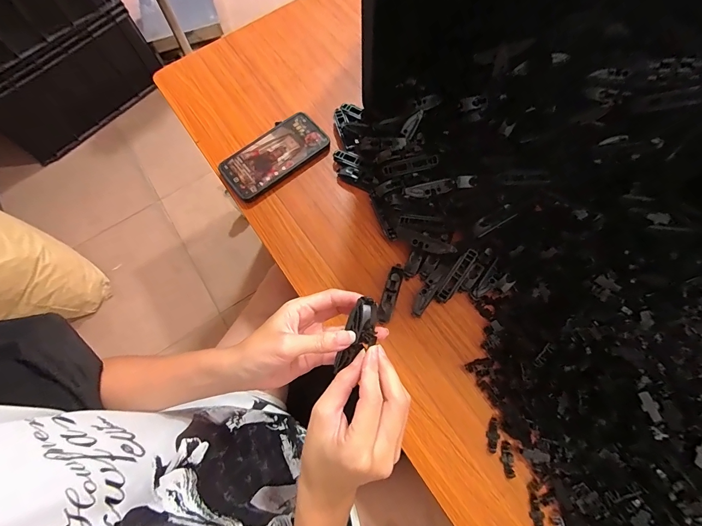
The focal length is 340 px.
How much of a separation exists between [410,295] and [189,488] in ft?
1.003

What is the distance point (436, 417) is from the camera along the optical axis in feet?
1.277

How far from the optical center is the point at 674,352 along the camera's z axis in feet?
1.090

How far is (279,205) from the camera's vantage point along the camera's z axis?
1.634 ft

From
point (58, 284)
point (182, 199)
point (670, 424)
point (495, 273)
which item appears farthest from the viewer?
point (182, 199)

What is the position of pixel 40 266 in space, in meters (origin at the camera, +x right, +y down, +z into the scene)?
(-0.865, 0.008, 0.938)

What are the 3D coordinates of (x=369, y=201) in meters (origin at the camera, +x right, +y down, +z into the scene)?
(0.027, -0.089, 0.488)

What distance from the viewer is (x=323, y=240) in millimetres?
480

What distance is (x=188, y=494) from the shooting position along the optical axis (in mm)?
301

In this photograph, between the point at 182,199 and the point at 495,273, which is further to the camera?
the point at 182,199

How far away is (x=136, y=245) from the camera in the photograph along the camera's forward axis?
120.2 cm

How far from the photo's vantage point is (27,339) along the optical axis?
0.308m

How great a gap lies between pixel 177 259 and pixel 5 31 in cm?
87.0

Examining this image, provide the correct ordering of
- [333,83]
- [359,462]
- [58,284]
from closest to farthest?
[359,462]
[333,83]
[58,284]

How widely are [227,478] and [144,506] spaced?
0.103 metres

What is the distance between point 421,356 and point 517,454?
0.145 metres

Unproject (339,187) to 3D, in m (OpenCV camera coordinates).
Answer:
(-0.017, -0.112, 0.501)

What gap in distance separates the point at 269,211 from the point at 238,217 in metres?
0.761

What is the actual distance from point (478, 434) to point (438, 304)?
0.500 ft

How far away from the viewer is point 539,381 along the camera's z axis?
1.236 feet

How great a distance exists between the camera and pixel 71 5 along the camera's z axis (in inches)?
44.06

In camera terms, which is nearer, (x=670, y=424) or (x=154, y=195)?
(x=670, y=424)

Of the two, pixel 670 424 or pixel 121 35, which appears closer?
pixel 670 424
